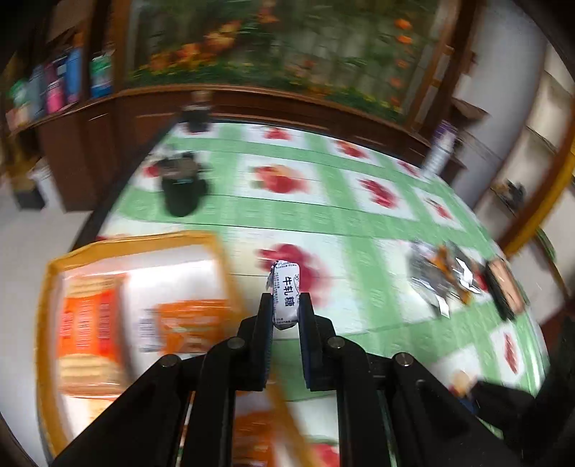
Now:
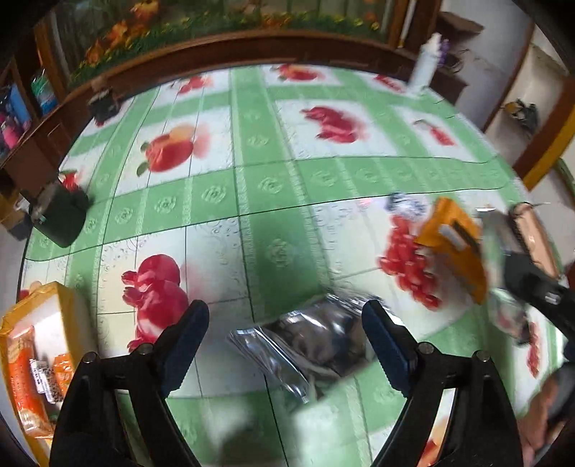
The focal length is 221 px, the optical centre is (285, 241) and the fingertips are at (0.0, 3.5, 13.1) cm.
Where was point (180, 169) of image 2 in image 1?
[292, 195]
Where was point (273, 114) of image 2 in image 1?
[341, 177]
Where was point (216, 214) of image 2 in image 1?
[326, 230]
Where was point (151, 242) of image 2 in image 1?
[280, 235]
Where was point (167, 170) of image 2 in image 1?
[282, 193]
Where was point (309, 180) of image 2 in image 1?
[371, 224]
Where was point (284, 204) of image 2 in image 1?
[361, 234]
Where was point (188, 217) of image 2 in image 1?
[307, 227]
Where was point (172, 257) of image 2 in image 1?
[302, 248]
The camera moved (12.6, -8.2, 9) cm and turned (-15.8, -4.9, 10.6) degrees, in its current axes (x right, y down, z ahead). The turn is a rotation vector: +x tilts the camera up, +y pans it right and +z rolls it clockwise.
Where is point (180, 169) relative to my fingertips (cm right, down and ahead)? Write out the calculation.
Match in image 1: (292, 195)
Lens distortion: too large to triangulate
Depth ≈ 20.6 cm
Right of the camera ≈ -11.1 cm
Down from the camera ≈ -7.7 cm
From the fingertips = (right, down, depth) - fingertips = (-11.1, -7.7, 20.6) - (0.0, 3.5, 13.1) = (-11.1, -11.2, 7.5) cm
If I closed now, would that point be between the fingertips? no
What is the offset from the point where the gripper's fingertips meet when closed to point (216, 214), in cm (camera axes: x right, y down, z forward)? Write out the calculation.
Match in image 1: (326, 230)
Lens distortion: small
Without the rotation = (326, 230) rotated by (15.8, 4.9, -10.6) degrees = (340, 156)
Shift in x = 340 - 216 = 124 px
Pixels from centre = 340 - 285 = 55 px
Depth = (focal length · move right - pixels from centre · move ahead) / shift = (221 · 12.6 - 55 · 9) / 124 = (2784.6 - 495) / 124 = 2289.6 / 124 = 18.5 cm
Right of the camera ≈ -6.0 cm
Down from the camera ≈ -2.3 cm
From the fingertips = (right, down, depth) - fingertips = (-6.0, -2.3, 18.5) - (0.0, 3.5, 13.1) = (-6.0, -5.8, 5.4) cm
If I closed now, would that point be between the fingertips? no
